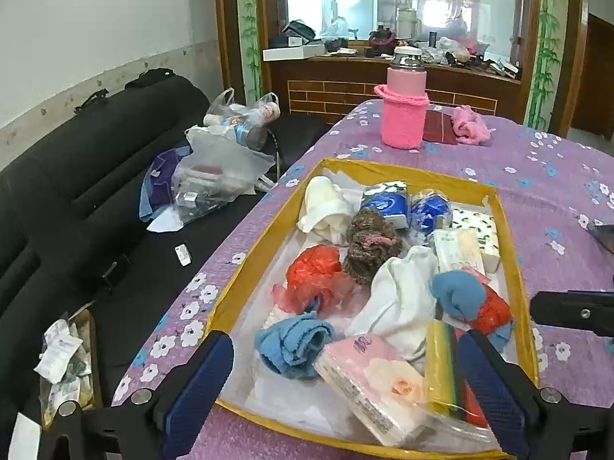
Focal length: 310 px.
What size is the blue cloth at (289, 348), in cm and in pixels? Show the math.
True size ≈ 4.7 cm
Edges: (277, 374), (306, 312)
Size in pixels = √((306 − 277)² + (374 − 312)²) = 68 px
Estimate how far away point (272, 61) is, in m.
1.236
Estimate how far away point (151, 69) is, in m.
1.052
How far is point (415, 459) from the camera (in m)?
0.140
